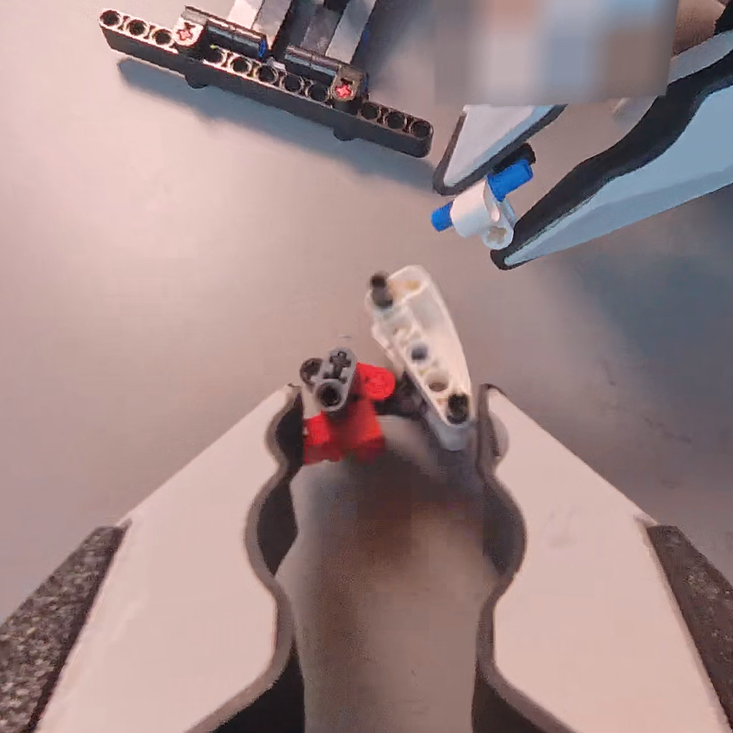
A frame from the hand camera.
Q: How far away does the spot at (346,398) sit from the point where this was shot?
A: Roughly 13.8 centimeters from the viewpoint.
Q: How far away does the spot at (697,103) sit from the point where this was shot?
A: Roughly 13.1 centimeters from the viewpoint.
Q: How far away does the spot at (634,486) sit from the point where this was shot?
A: Roughly 16.4 centimeters from the viewpoint.
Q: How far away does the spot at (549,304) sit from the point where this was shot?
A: Roughly 18.8 centimeters from the viewpoint.
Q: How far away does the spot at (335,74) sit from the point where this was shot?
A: Roughly 19.9 centimeters from the viewpoint.
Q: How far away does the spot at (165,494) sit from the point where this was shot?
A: Roughly 10.1 centimeters from the viewpoint.
